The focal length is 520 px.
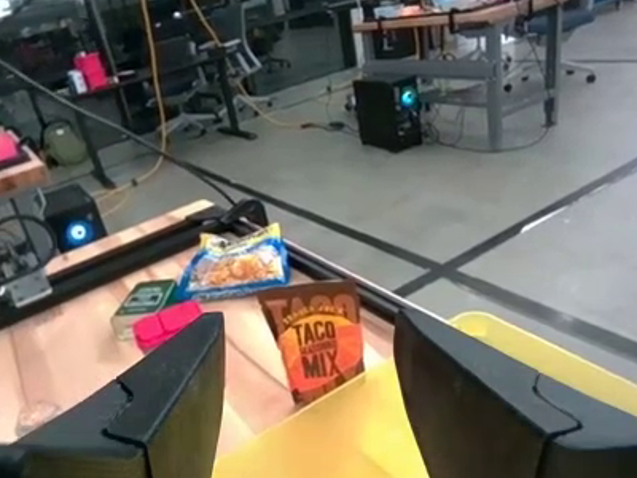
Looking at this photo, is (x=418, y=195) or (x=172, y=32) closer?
(x=418, y=195)

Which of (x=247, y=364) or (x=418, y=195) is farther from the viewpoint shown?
(x=418, y=195)

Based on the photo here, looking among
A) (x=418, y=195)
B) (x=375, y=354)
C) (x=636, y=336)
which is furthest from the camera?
(x=418, y=195)

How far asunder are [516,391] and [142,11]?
4927 mm

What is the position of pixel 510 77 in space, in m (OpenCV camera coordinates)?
(1.291, -1.096, 3.667)

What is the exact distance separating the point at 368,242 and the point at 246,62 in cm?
336.5

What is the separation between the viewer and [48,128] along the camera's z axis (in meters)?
4.22

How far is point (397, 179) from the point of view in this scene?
3242 millimetres

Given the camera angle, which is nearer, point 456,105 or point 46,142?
point 456,105

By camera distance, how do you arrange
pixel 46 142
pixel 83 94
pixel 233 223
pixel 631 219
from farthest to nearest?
pixel 46 142 → pixel 83 94 → pixel 631 219 → pixel 233 223

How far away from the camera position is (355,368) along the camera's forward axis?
44.0 centimetres

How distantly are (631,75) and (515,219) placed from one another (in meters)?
2.59

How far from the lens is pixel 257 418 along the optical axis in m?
0.45

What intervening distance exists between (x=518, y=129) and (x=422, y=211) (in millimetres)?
1308

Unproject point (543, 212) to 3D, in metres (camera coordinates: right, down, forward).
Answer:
(1.061, -0.123, 2.564)

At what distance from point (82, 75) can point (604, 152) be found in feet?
11.38

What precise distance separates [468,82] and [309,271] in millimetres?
3349

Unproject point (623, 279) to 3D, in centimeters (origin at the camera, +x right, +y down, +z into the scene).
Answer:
(112.1, 15.2, 201.3)

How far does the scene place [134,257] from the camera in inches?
30.20

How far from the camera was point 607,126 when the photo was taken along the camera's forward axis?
3.42 m

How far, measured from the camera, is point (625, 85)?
4124mm

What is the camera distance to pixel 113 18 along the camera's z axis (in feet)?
14.05

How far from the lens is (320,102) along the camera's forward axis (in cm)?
539.4
